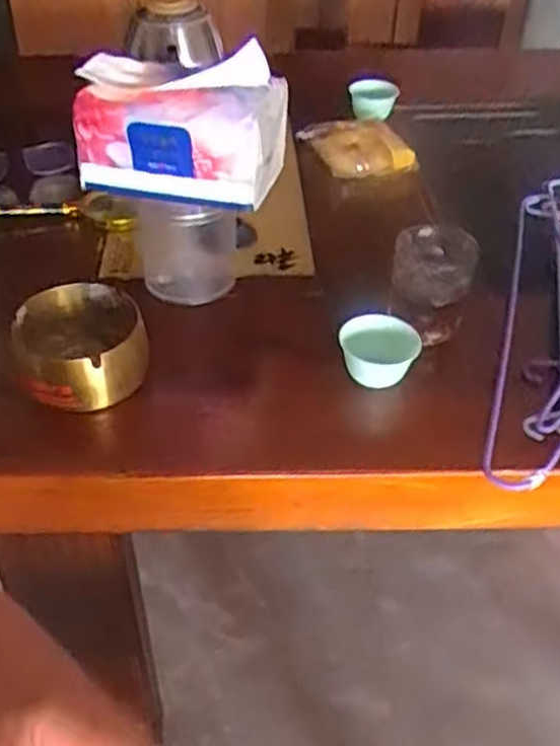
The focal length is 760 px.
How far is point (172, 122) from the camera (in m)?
0.539
